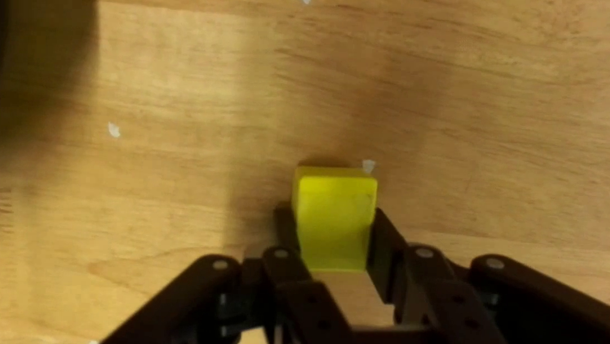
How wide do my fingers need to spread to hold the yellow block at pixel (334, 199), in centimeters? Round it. Roughly 3 centimeters
